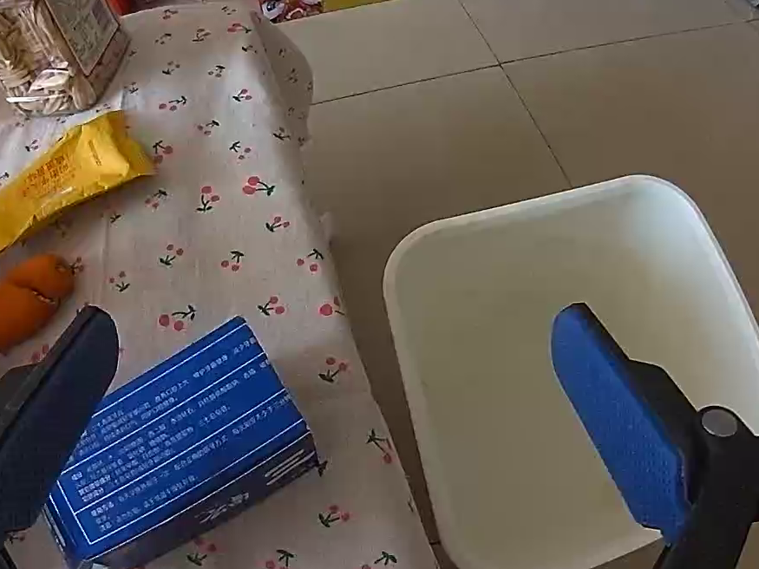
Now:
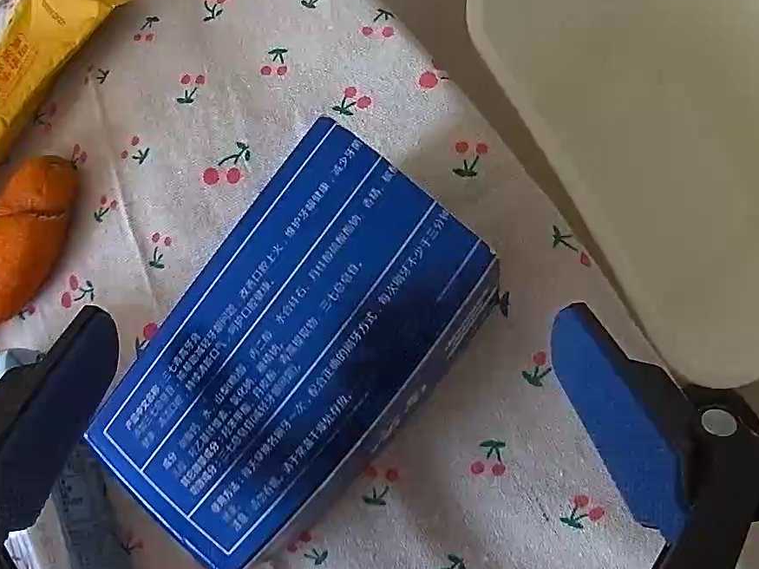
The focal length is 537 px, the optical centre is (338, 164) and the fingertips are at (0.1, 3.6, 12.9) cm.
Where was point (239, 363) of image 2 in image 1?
[140, 437]
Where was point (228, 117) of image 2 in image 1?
[189, 286]
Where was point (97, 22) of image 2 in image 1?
[123, 180]
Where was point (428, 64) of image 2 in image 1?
[331, 299]
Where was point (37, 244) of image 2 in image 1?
[30, 312]
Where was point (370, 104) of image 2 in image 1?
[283, 313]
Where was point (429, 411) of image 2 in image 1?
[250, 515]
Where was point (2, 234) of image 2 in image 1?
[5, 294]
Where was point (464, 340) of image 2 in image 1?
[282, 479]
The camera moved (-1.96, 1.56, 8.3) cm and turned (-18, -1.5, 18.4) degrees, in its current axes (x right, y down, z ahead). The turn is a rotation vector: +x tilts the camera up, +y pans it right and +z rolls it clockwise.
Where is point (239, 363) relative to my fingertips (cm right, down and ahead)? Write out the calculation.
In image 1: (140, 437)
Lens distortion: too large to triangulate
Depth ≈ 11.7 cm
Right of the camera ≈ -2.3 cm
Down from the camera ≈ 4.6 cm
Offset = (right, down, depth) - fingertips = (-2.3, 4.6, 11.7) - (0.1, 3.6, 12.9) = (-2.4, 1.0, -1.2) cm
Is that point where the fingertips would close? maybe
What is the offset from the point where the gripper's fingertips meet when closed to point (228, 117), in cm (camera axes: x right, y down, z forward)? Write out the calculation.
In image 1: (189, 286)
Lens distortion: too large to triangulate
Depth ≈ 18.7 cm
Right of the camera = (x - centre x) * depth / focal length = (228 - 338) * 18.7 / 537 = -3.8 cm
Down from the camera = (y - centre y) * depth / focal length = (117 - 164) * 18.7 / 537 = -1.6 cm
Offset = (right, down, depth) - fingertips = (-3.8, -1.6, 18.7) - (0.1, 3.6, 12.9) = (-3.9, -5.2, 5.8) cm
Is that point where the fingertips would close? no
